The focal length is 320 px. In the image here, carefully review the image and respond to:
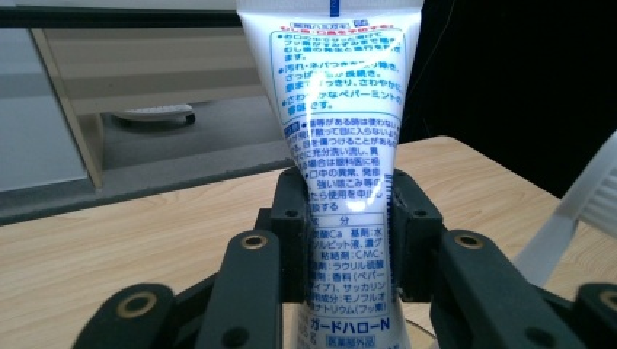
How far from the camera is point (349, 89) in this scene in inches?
3.55

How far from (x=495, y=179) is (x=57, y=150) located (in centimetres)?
131.0

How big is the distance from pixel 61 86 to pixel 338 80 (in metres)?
1.249

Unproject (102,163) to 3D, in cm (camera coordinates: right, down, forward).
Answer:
(-90.0, -4.9, 136.9)

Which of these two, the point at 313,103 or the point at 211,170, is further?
the point at 211,170

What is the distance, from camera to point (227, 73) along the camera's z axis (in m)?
1.260

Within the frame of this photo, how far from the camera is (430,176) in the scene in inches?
18.61

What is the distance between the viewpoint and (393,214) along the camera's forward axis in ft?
0.290

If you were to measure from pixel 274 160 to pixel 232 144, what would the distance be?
255 mm

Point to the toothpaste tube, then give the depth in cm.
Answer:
(342, 146), 8.9 cm

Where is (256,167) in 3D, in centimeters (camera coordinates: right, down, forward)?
(-23.6, -3.1, 143.8)

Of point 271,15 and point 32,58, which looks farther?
point 32,58

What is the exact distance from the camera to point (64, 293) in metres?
0.273

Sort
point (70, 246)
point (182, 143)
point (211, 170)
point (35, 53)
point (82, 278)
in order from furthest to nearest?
point (182, 143)
point (211, 170)
point (35, 53)
point (70, 246)
point (82, 278)

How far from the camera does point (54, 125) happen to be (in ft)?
3.430

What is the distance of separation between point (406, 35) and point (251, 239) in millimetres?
74

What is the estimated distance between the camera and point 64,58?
3.235ft

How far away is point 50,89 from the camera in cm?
99.0
